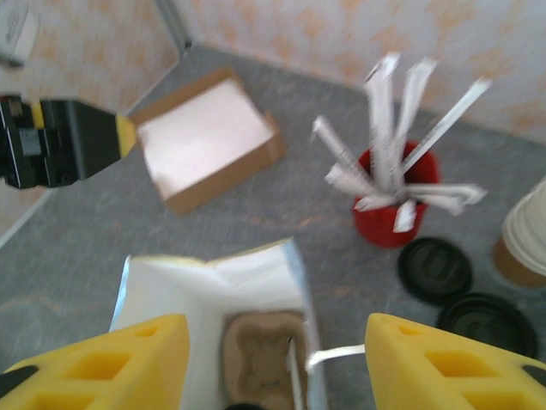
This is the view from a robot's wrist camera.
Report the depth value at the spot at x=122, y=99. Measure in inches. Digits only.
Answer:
29.8
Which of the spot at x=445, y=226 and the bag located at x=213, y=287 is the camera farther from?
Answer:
spot at x=445, y=226
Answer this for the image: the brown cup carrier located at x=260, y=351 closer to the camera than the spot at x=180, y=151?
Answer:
Yes
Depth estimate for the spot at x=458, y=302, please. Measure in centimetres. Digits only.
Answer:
37.5
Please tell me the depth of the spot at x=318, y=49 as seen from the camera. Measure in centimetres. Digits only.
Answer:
60.3
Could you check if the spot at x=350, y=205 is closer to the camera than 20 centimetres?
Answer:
No
